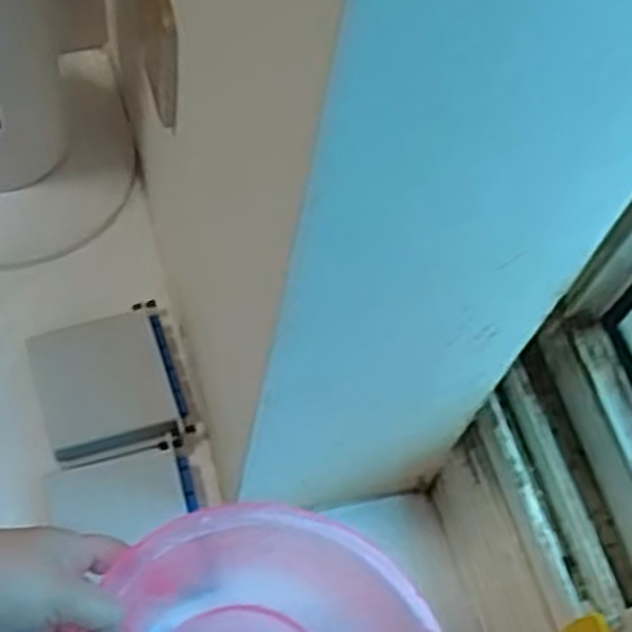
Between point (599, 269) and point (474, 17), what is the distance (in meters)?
0.305

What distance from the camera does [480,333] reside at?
48.5 centimetres

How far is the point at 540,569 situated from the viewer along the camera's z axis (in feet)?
1.857

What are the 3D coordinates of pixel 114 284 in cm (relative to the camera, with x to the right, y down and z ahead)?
(-16.9, -2.6, 74.4)

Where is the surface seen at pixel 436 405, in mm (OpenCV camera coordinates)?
(69, 55, 551)

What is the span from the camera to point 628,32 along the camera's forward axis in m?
0.318

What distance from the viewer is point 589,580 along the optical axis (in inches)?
22.53

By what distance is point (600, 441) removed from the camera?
1.938 ft

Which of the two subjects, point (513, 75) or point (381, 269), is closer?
point (513, 75)

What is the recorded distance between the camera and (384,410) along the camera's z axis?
53.9 cm

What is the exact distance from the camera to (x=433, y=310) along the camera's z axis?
45.0 centimetres

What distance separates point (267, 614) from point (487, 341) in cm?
20.3

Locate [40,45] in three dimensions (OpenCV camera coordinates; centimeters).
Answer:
(-25.2, -24.5, 82.5)

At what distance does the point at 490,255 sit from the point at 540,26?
12.9cm

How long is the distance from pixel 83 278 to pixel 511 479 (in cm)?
37.9

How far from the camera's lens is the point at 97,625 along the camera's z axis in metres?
0.409

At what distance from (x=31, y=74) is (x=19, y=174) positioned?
9.8 cm

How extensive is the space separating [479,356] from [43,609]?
26.5 centimetres

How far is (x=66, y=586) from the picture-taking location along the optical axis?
15.91 inches
